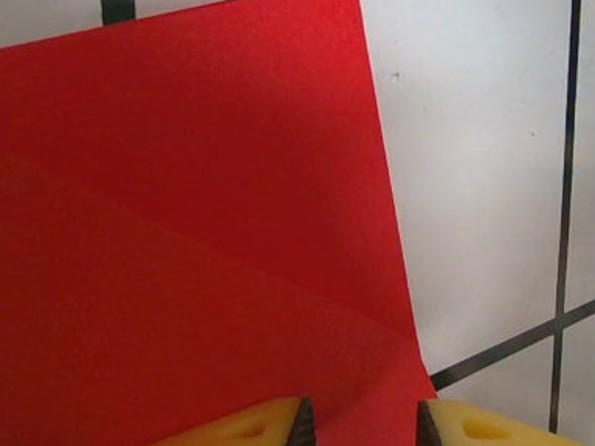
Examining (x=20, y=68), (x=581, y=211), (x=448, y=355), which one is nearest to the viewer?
(x=20, y=68)

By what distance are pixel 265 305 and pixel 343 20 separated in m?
0.042

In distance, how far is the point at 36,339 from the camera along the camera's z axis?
2.76 inches

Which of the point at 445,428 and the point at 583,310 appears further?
the point at 583,310

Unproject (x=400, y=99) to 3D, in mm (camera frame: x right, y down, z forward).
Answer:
(17, -20, 100)

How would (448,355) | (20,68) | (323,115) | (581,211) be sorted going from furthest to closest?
(581,211)
(448,355)
(323,115)
(20,68)

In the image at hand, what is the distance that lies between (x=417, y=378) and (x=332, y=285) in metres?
0.029

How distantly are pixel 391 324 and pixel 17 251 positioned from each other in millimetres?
58

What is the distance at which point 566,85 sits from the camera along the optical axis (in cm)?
12.8

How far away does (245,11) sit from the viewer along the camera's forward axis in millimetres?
78

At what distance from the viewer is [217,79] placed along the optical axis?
0.251 feet

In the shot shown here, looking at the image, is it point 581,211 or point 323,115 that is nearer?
point 323,115

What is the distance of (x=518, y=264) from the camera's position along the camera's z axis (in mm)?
127

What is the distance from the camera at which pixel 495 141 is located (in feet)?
0.380

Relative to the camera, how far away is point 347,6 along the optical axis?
0.284 ft

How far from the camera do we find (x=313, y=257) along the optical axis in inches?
3.54

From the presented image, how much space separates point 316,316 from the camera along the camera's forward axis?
9.2 centimetres

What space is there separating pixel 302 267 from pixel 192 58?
3.3 centimetres

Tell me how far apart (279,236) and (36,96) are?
3.5 centimetres

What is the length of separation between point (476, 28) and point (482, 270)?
4.7 cm

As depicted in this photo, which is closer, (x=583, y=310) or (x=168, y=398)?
(x=168, y=398)

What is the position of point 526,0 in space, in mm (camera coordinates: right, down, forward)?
(45, -44, 115)

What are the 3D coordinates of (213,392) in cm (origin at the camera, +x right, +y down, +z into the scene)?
(-1.1, 2.2, 8.4)
